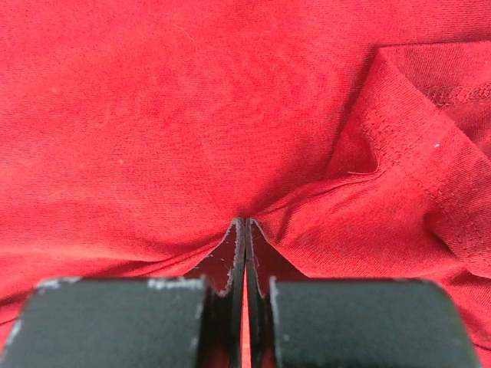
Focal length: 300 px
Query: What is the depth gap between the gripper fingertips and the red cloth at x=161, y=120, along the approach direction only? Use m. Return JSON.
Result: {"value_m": 0.026}
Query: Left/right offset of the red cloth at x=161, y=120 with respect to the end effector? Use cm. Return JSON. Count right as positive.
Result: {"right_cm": -3.6}
